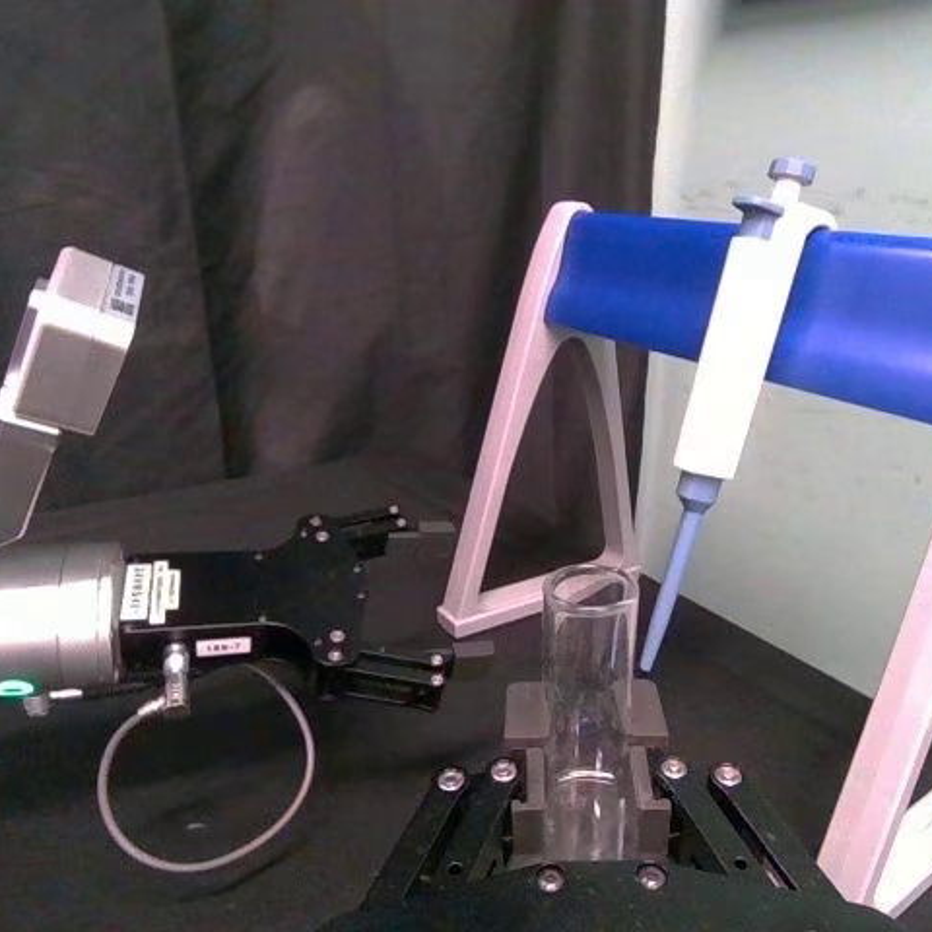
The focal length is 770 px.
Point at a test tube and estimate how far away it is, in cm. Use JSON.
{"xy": [573, 758], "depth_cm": 14.4}
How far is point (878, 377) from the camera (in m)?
0.301
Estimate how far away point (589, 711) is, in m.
0.142
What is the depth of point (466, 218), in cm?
76.8
